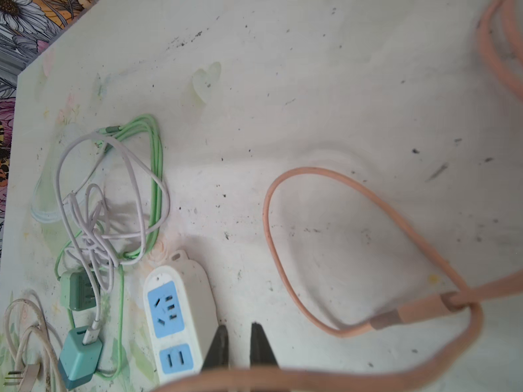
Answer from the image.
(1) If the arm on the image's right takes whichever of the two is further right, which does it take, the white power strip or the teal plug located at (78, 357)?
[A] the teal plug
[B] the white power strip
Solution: B
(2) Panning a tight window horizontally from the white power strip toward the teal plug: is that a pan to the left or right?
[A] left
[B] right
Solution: A
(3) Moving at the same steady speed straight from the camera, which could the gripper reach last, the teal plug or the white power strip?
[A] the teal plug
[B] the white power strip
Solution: A
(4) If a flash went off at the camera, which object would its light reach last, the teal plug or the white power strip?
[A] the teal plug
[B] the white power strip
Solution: A
